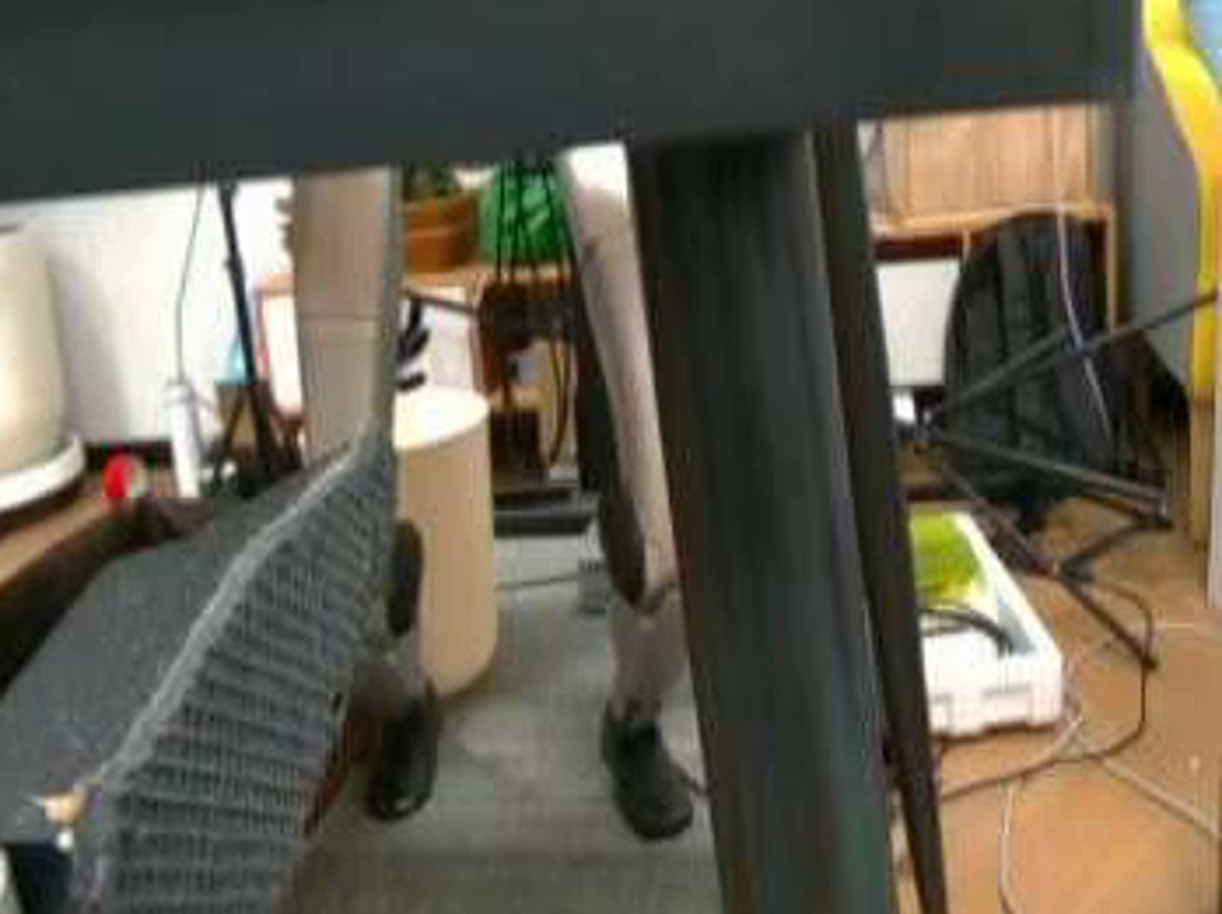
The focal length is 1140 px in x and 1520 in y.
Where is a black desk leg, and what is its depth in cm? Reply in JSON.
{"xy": [723, 211], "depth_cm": 26.9}
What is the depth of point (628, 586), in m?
1.071
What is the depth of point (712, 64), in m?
0.205
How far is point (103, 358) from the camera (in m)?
2.710
